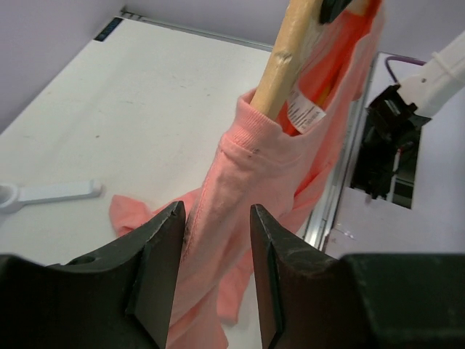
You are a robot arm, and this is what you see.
| forward gripper travel left to the white label located at (304, 113) | 7.1 cm. |
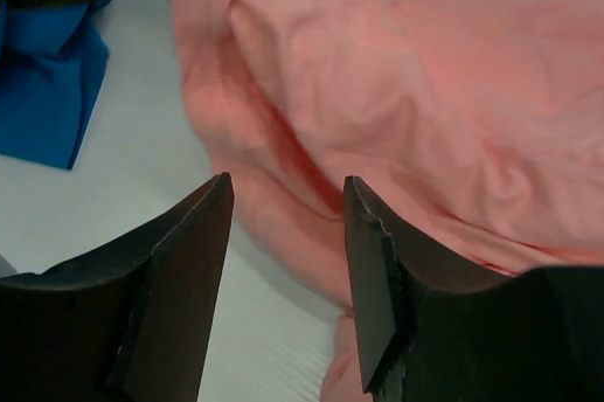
| forward gripper travel left to the fabric located at (23, 71) | 20.6 cm. |
